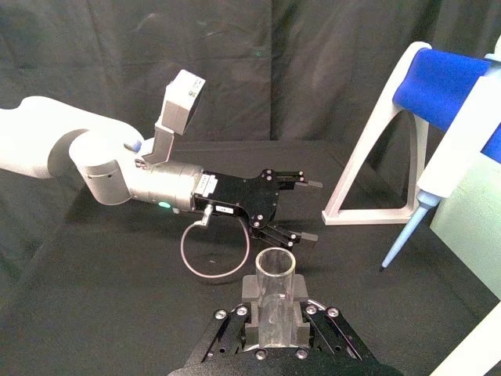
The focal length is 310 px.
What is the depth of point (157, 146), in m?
0.312
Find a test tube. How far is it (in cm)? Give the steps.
Position in the image: (275, 262)
Opposite edges: (258, 298), (293, 298)
Apparent size = 293 - 258 = 35 px
Real size: about 1.6 cm
Depth = focal length * real size / apparent size = 310 * 1.6 / 35 = 14.2 cm
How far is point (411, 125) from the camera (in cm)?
44.3
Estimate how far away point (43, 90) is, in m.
0.714
